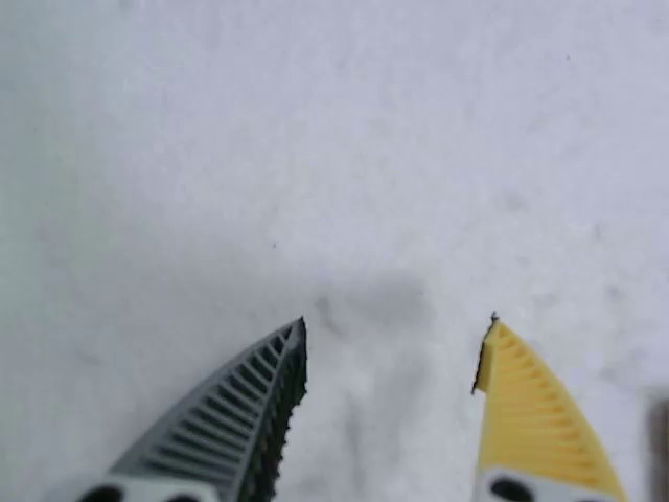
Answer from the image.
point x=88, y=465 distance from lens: 0.14 metres
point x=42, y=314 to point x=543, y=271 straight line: 0.15 metres
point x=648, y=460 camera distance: 0.14 metres
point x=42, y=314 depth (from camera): 0.14 metres
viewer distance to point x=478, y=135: 0.15 metres
